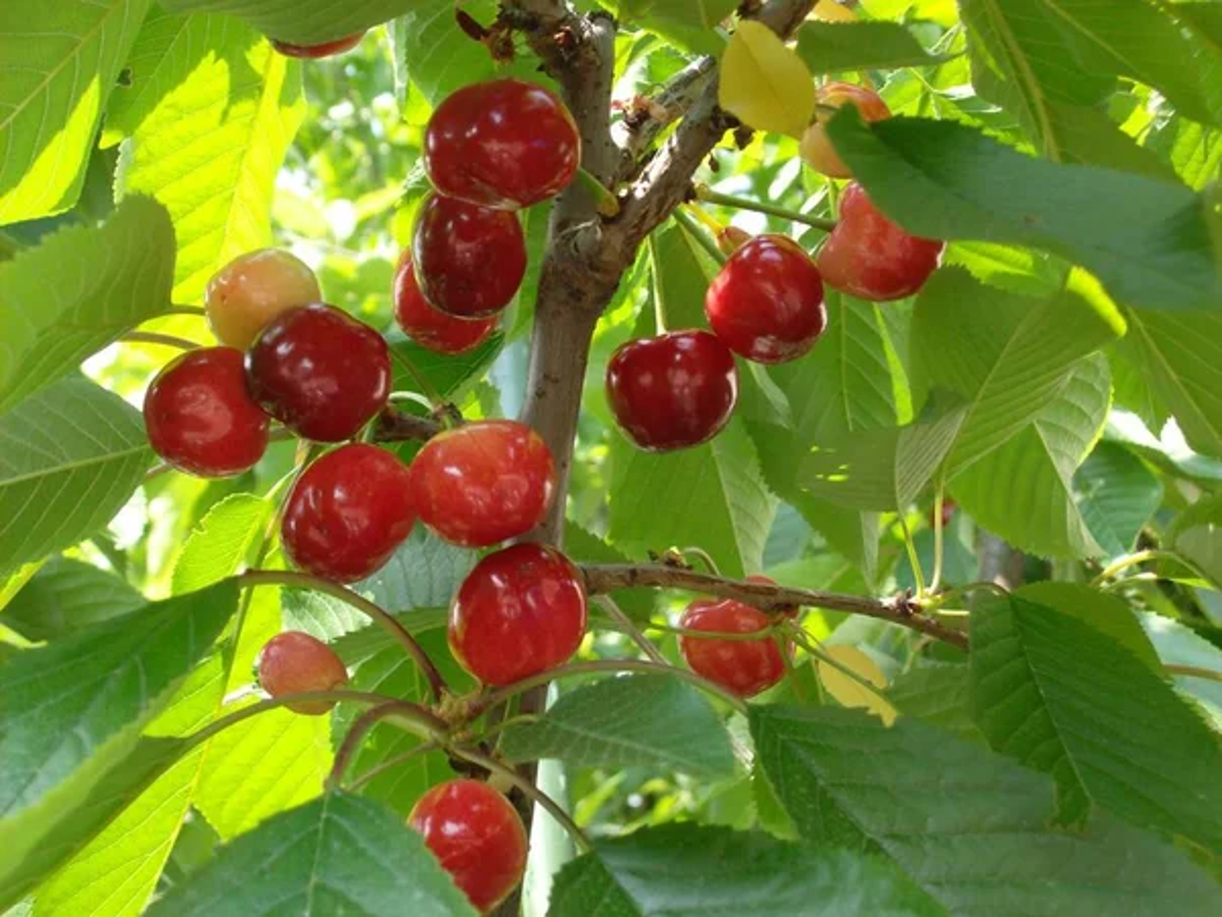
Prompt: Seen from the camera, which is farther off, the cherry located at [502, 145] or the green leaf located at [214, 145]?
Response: the green leaf

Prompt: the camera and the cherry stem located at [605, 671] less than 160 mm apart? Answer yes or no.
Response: no

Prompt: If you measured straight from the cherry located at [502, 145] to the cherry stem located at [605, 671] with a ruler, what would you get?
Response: 79 mm

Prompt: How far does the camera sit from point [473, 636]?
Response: 341 mm

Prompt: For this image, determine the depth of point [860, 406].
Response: 486 mm

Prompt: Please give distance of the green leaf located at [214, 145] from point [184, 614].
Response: 186 mm

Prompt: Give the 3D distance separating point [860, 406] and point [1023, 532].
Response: 43 mm

